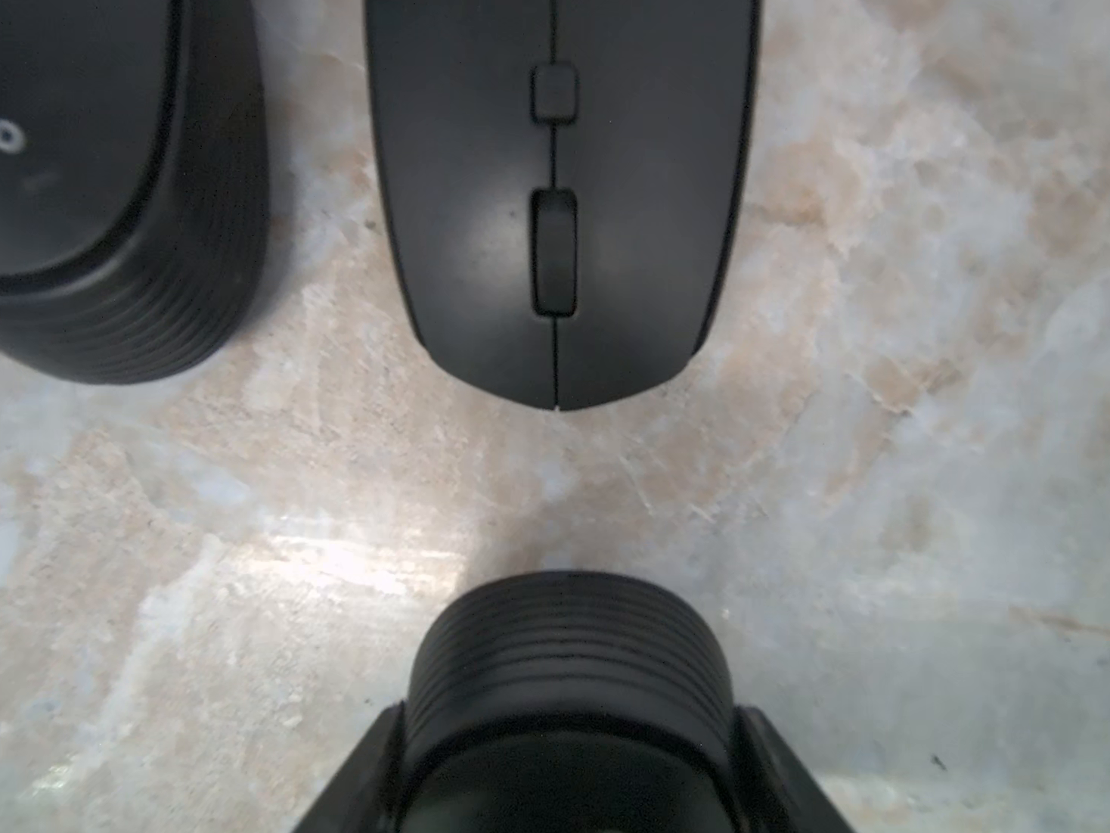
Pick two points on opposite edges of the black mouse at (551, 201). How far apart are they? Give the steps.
Real size ≈ 5.6 cm
Edge pixels: (384, 201), (739, 201)
Apparent size = 739 - 384 = 355 px
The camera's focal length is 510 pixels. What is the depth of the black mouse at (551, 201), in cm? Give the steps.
Depth = focal length * real size / apparent size = 510 * 5.6 / 355 = 8.0 cm
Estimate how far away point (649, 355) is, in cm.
8.7
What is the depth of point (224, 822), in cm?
12.2
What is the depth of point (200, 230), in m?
0.086
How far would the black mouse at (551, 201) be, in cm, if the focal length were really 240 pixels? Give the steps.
Depth = focal length * real size / apparent size = 240 * 5.6 / 355 = 3.8 cm
